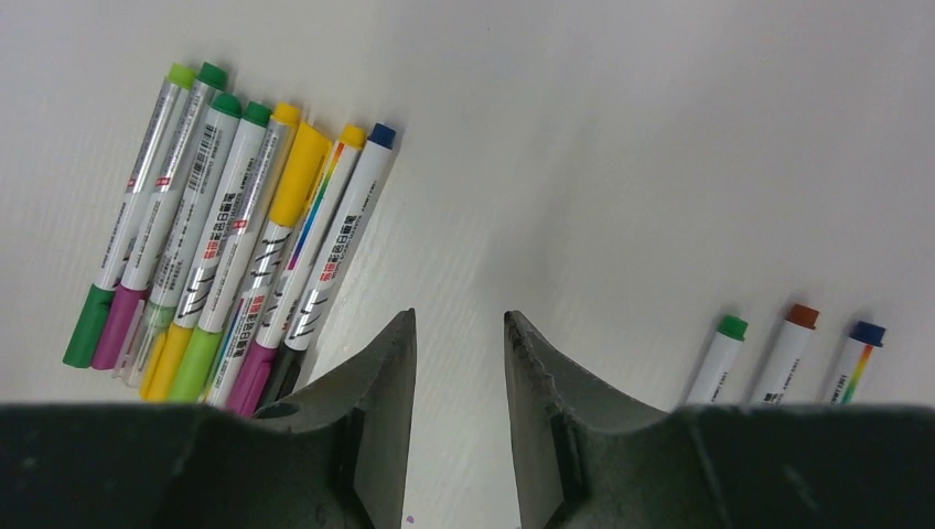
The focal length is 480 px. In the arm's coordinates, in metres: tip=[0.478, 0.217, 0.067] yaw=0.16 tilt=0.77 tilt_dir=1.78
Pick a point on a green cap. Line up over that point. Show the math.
Green cap: at (731, 327)
Where the gripper would land: (467, 290)
Error right in the picture ≈ 0.107 m
Error up in the picture ≈ -0.013 m
Picture right, in the arm's axes = (cos(yaw), sin(yaw)) = (cos(0.16), sin(0.16)) = (0.987, 0.159)
Picture up, in the arm's axes = (-sin(yaw), cos(yaw)) = (-0.159, 0.987)
Move = error right × picture right + error up × picture up = 0.107 × (0.987, 0.159) + (-0.013) × (-0.159, 0.987) = (0.108, 0.004) m
New position = tip + move = (0.478, 0.217) + (0.108, 0.004) = (0.586, 0.221) m
Distance to move = √(0.108² + 0.004²) = 0.108 m
Lined up to begin with (within 0.02 m)? 0.108 ≥ 0.02, so no
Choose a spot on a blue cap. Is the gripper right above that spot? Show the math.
Blue cap: at (868, 333)
Where the gripper would land: (467, 290)
Error right in the picture ≈ 0.160 m
Error up in the picture ≈ -0.015 m
Picture right, in the arm's axes = (cos(yaw), sin(yaw)) = (cos(0.16), sin(0.16)) = (0.987, 0.159)
Picture up, in the arm's axes = (-sin(yaw), cos(yaw)) = (-0.159, 0.987)
Move = error right × picture right + error up × picture up = 0.160 × (0.987, 0.159) + (-0.015) × (-0.159, 0.987) = (0.160, 0.011) m
New position = tip + move = (0.478, 0.217) + (0.160, 0.011) = (0.638, 0.228) m
Distance to move = √(0.160² + 0.011²) = 0.160 m
Lined up (within 0.02 m)? 0.160 ≥ 0.02, so no
